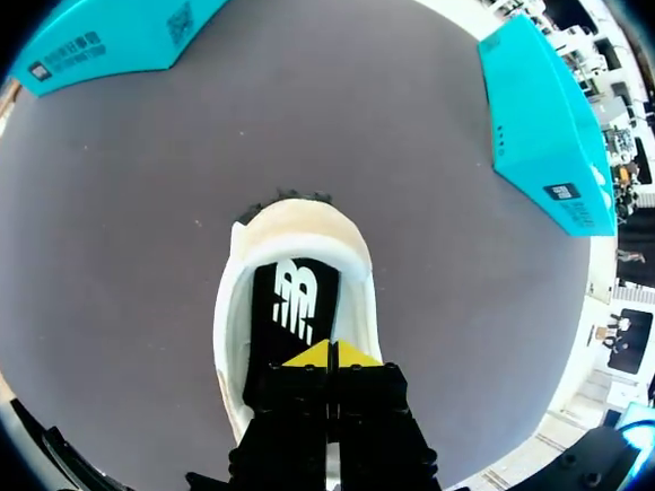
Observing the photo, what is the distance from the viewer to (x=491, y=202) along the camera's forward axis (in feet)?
0.821

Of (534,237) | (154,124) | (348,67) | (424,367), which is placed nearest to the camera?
(154,124)

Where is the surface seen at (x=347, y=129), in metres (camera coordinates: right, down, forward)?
(0.018, -0.109, 0.204)

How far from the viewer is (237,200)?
0.183 meters

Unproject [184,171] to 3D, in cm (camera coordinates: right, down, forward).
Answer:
(-12.2, -6.5, 17.1)

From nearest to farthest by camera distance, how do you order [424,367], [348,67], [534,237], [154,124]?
[154,124]
[348,67]
[424,367]
[534,237]

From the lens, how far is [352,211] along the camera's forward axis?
206 millimetres

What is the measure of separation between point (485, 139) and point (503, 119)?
0.159ft

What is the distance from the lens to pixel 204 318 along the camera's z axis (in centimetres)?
17.6

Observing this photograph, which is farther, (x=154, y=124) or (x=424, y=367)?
(x=424, y=367)

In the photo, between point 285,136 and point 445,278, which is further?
point 445,278

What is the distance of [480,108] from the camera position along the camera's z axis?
0.822 feet

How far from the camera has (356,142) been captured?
0.206 m

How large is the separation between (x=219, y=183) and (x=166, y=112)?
102mm

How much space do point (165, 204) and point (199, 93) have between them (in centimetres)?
11.2

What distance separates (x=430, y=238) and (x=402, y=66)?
21.4 cm

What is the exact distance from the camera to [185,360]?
0.170 metres

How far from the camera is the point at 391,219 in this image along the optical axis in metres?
0.214

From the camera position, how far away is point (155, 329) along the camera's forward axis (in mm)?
164

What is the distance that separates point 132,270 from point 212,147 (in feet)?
0.428

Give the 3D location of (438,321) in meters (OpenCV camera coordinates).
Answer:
(0.121, 0.082, 0.231)

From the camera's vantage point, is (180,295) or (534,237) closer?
(180,295)

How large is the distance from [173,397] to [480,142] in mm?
468
